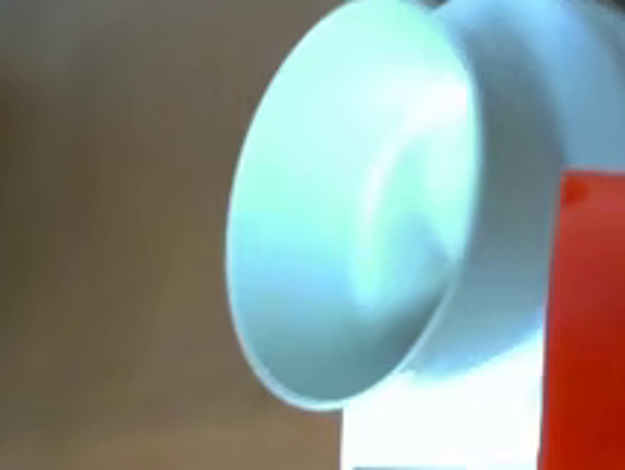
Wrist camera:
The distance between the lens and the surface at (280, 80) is 32.1 centimetres.
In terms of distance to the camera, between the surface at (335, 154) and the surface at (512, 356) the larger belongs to the surface at (335, 154).
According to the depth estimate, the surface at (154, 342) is 56.1 centimetres from the camera.
